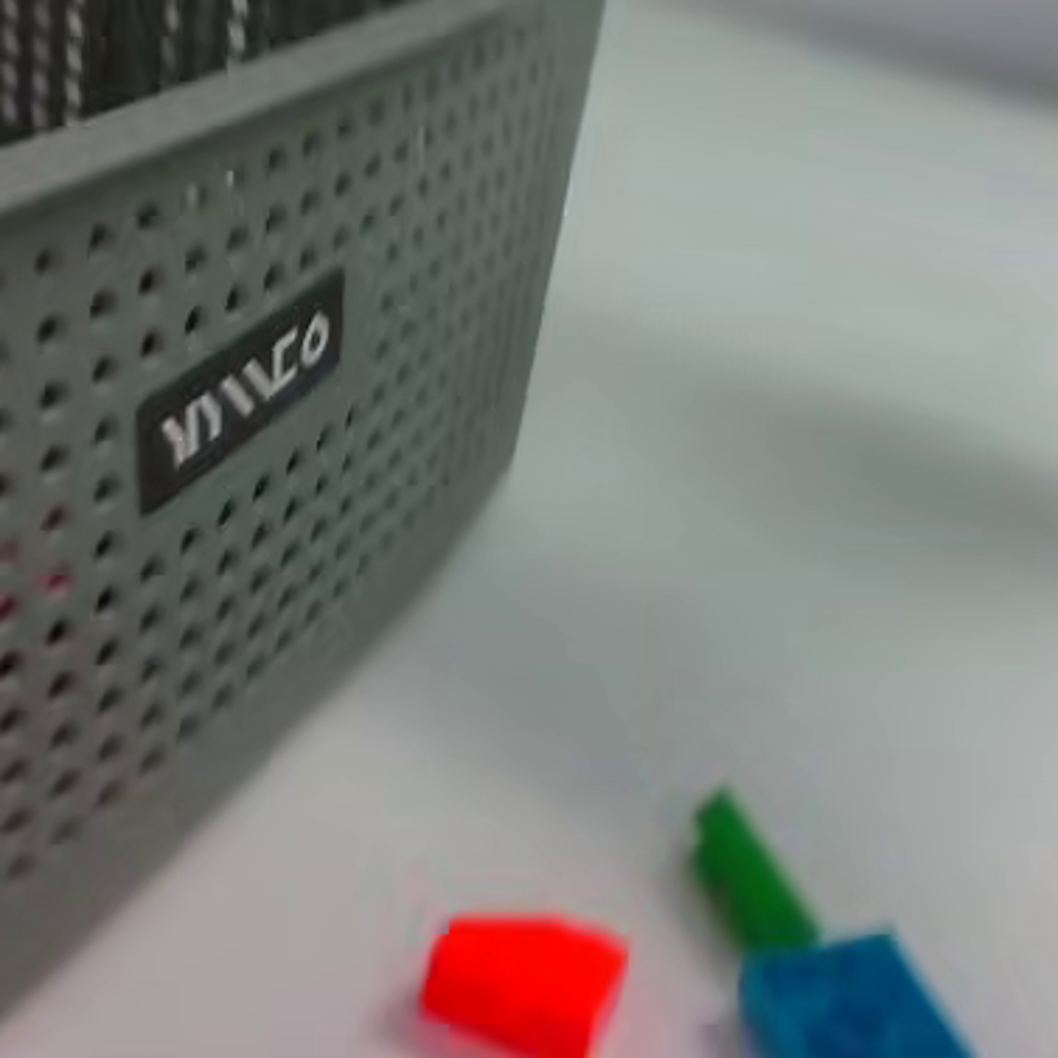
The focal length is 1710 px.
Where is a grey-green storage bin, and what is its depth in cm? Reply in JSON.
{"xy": [152, 172], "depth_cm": 23.5}
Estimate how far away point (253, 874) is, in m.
0.325
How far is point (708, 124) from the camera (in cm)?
72.0
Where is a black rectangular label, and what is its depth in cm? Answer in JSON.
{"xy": [214, 411], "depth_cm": 27.3}
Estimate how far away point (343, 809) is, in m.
0.343
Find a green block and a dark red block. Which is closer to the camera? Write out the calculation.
Green block: pixel (736, 874), depth ≈ 32.9 cm
Dark red block: pixel (531, 986), depth ≈ 29.6 cm
Depths: 29.6 < 32.9
Closer to the camera: dark red block
